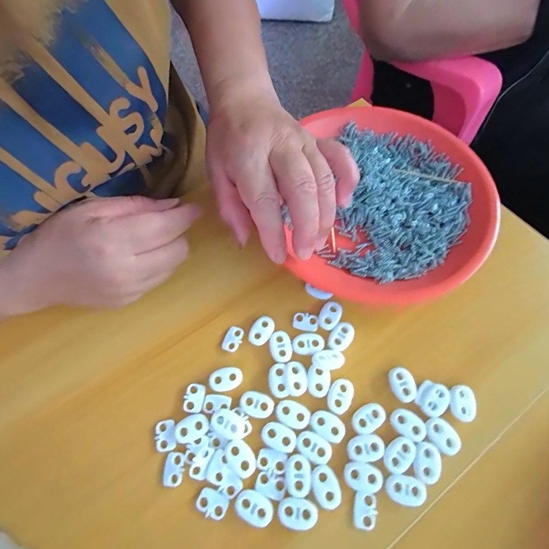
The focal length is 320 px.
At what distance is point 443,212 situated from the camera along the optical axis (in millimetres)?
264

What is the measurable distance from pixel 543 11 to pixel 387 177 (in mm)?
342

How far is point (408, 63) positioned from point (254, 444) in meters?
0.512

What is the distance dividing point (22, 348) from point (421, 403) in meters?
0.287

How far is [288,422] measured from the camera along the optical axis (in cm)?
20.9

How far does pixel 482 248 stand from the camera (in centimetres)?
23.5

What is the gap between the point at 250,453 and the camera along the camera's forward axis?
202 millimetres

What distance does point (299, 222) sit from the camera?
0.204 meters

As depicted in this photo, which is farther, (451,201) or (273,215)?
(451,201)

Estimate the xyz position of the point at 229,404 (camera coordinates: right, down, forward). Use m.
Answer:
(-0.031, 0.088, 0.217)

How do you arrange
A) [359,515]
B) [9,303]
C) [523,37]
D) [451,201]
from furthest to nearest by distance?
1. [523,37]
2. [451,201]
3. [9,303]
4. [359,515]

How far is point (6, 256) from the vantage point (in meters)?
0.200

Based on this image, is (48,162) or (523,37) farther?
(523,37)

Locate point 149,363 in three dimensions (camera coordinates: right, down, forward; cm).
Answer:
(-9.1, 6.5, 23.5)

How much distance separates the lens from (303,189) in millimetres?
192

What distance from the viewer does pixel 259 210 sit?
20.0cm

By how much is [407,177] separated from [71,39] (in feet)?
0.838

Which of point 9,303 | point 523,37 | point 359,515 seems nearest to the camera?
point 359,515

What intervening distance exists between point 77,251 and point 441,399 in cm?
25.0

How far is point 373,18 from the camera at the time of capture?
43.3cm

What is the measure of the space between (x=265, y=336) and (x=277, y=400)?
4.4 cm

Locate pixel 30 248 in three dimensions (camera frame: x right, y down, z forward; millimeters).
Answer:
(-153, -16, 201)
